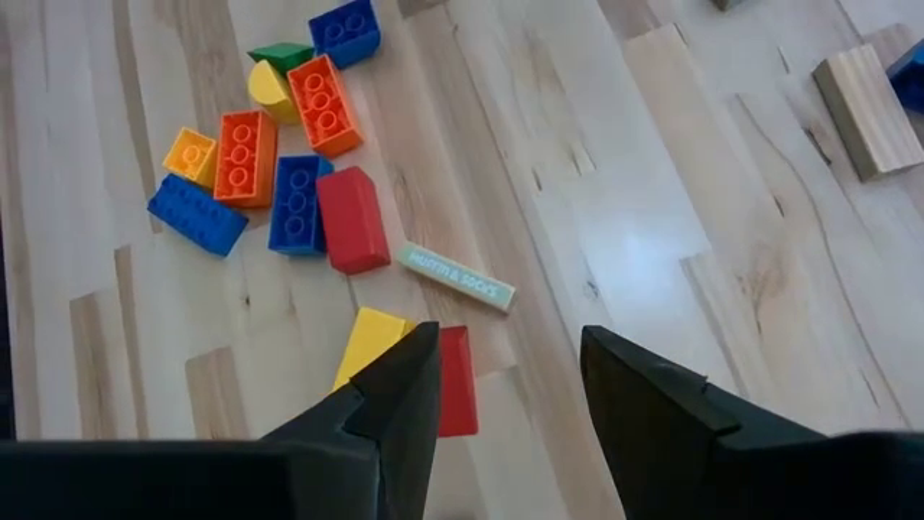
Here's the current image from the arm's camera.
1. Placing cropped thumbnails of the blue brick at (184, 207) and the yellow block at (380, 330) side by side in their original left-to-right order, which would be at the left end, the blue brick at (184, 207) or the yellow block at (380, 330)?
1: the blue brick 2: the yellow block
1
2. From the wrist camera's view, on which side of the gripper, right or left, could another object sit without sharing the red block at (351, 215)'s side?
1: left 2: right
2
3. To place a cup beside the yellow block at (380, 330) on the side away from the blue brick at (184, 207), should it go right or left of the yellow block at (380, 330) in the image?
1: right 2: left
1
